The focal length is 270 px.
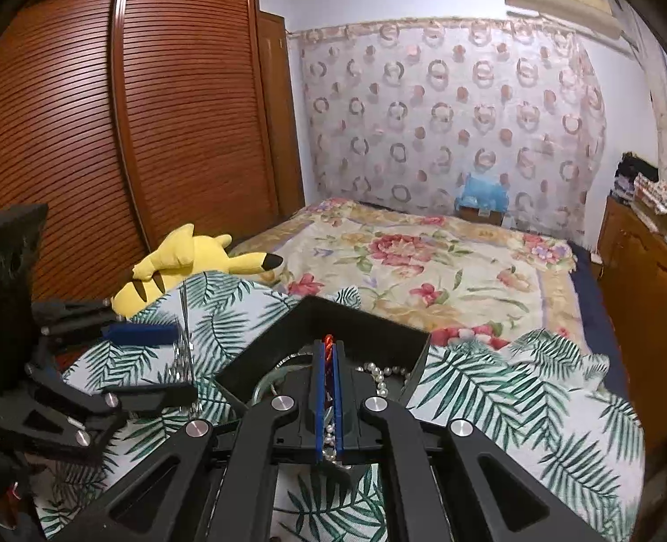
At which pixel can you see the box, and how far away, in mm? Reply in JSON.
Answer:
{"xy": [361, 325], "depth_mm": 241}

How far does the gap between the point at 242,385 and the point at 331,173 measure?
2.203 meters

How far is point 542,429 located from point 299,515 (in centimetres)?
21.1

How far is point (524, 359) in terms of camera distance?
438 mm

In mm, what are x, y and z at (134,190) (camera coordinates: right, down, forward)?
(-678, -283, 724)

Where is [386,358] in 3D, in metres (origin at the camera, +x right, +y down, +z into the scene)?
(0.048, 0.079, 0.237)

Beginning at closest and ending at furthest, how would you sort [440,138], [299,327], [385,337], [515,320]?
[385,337], [299,327], [515,320], [440,138]

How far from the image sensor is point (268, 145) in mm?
1240

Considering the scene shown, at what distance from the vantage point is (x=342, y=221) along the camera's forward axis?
1.313 m

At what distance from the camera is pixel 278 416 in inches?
2.78

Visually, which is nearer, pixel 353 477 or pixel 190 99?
pixel 353 477

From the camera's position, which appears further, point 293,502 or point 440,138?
point 440,138

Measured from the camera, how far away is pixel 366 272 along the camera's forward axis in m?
0.923

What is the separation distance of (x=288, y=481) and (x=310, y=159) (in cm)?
238.2

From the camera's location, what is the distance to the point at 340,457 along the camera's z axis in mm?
64

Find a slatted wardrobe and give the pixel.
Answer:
(86, 139)

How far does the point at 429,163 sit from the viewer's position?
69.83 inches

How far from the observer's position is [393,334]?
0.735ft

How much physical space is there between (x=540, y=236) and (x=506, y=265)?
1.314ft
